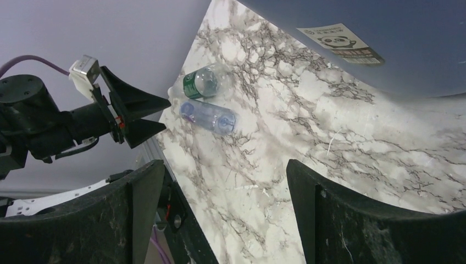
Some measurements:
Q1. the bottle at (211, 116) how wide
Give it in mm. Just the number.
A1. 55

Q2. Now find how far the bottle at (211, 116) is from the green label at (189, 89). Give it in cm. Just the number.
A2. 8.3

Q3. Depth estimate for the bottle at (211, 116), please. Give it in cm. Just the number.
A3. 52.4

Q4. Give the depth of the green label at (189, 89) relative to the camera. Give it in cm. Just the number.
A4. 54.1

